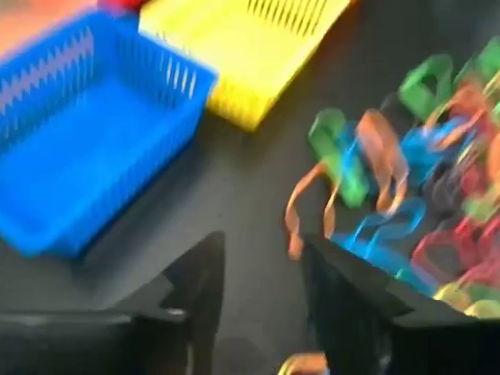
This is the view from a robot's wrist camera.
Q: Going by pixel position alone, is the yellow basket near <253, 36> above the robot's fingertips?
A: Yes.
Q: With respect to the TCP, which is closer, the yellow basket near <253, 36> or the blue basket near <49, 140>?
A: The blue basket is nearer.
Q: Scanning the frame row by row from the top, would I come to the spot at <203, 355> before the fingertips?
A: No.
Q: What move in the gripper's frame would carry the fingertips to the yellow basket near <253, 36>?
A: Move the gripper 1.6 cm to the right, 8.4 cm up and 25.0 cm forward.
